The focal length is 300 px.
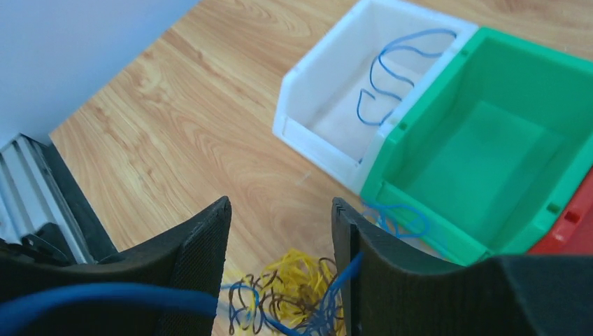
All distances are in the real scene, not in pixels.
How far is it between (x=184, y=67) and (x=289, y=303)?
0.378 m

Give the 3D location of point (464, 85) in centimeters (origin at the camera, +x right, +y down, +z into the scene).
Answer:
(17.1, -8.0, 29.8)

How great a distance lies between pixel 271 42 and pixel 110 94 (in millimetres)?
279

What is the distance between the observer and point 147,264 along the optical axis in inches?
2.65

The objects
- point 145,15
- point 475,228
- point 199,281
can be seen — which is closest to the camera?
point 199,281

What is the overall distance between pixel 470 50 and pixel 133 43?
0.526m

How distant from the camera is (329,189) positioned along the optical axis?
1.059 feet

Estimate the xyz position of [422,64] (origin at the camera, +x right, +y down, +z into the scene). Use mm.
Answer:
(144, -114, 336)

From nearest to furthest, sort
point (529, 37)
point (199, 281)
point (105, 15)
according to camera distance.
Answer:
1. point (199, 281)
2. point (529, 37)
3. point (105, 15)

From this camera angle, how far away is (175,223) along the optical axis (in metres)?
0.354

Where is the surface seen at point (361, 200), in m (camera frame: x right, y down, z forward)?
(0.069, 0.035, 0.308)

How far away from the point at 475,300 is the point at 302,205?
285mm

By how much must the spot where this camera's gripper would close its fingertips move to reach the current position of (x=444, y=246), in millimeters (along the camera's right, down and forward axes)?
(127, 44, 91)

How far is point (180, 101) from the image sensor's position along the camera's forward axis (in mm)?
438

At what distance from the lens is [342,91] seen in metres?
0.369

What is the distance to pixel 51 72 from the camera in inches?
18.80

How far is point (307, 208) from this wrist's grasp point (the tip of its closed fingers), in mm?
174

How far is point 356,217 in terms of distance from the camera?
0.113 m

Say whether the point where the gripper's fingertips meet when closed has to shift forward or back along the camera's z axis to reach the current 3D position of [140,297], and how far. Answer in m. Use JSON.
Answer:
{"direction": "back", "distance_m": 0.088}

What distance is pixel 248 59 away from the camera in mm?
438

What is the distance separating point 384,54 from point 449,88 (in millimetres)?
121

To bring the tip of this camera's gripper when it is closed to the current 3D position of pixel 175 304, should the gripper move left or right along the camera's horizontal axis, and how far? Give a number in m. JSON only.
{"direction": "left", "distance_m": 0.026}

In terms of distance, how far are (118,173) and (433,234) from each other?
15.49 inches

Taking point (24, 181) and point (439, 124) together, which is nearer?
point (439, 124)

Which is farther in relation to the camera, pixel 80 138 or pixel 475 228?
pixel 80 138

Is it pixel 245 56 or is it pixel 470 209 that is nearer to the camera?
pixel 470 209

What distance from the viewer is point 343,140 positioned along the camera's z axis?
1.122 ft
